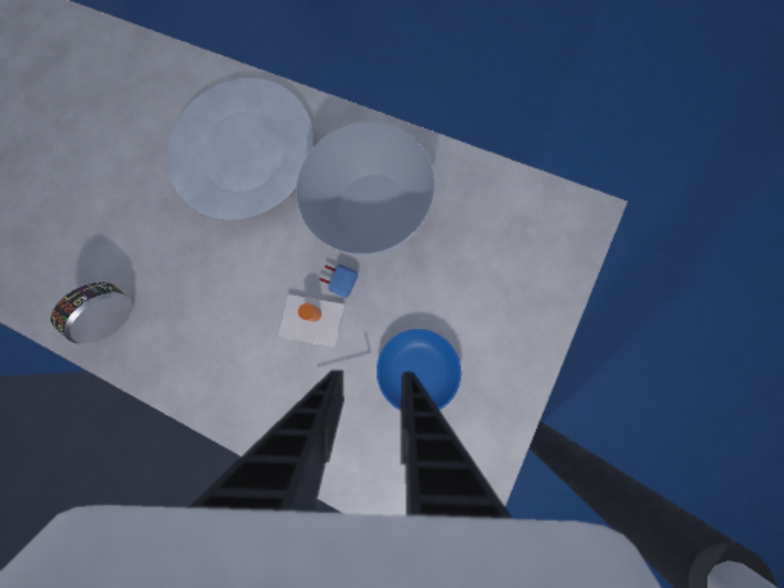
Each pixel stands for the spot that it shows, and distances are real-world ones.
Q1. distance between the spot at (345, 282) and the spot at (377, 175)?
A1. About 16.5 centimetres

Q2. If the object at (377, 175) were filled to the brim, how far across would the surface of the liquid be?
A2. About 17.1 centimetres

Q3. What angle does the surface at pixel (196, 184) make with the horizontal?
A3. About 13 degrees

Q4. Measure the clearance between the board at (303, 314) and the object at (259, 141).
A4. About 12.5 centimetres

